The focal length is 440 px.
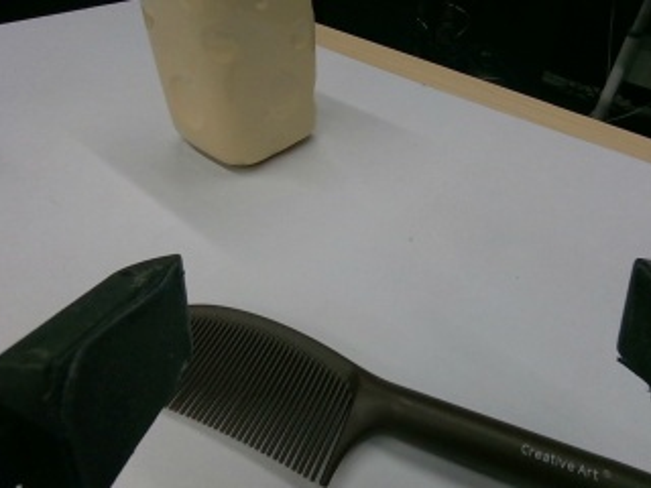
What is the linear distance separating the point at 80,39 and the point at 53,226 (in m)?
0.309

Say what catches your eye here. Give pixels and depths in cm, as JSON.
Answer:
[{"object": "comb", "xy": [340, 405], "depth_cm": 16.8}]

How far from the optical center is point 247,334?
0.639 ft

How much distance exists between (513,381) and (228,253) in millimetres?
156

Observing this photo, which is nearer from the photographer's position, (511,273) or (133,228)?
(511,273)

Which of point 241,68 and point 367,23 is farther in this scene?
point 367,23

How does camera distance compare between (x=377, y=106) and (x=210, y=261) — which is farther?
(x=377, y=106)

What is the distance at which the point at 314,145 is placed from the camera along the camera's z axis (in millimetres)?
324

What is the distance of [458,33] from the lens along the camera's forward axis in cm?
182.4

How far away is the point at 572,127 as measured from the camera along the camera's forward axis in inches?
15.24

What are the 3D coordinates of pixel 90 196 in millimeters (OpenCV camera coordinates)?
(-143, -29, 284)

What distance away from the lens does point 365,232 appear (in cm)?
25.4

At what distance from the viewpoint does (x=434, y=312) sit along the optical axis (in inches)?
8.34

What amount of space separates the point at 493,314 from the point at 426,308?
0.108 ft

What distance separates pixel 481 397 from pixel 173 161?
24.4cm

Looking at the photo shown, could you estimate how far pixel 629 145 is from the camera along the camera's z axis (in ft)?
1.190

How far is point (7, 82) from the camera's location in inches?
15.80

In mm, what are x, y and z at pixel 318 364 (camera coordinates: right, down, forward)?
(-2, 49, 181)
